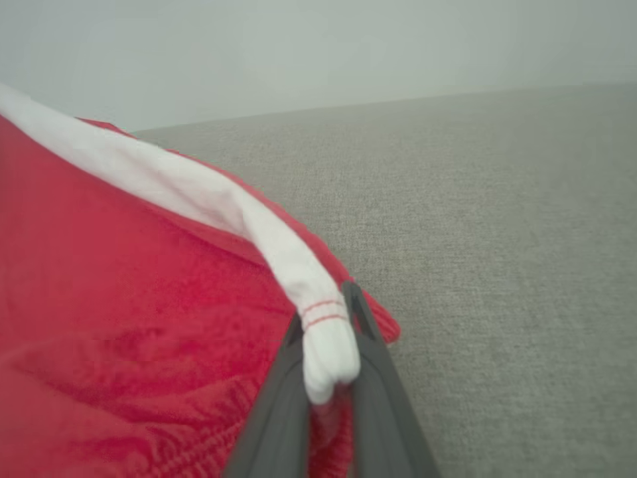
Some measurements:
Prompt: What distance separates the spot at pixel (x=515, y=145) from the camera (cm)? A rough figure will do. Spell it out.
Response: Twenty centimetres.

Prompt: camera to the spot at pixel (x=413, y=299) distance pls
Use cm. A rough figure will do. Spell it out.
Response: Thirteen centimetres.

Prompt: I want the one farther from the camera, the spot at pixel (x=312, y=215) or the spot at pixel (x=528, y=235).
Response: The spot at pixel (x=312, y=215).

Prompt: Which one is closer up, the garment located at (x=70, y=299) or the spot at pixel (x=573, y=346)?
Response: The spot at pixel (x=573, y=346).

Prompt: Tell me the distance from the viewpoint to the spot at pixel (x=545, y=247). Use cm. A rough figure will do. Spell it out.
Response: Fourteen centimetres.

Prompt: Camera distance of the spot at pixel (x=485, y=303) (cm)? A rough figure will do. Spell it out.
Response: Twelve centimetres.

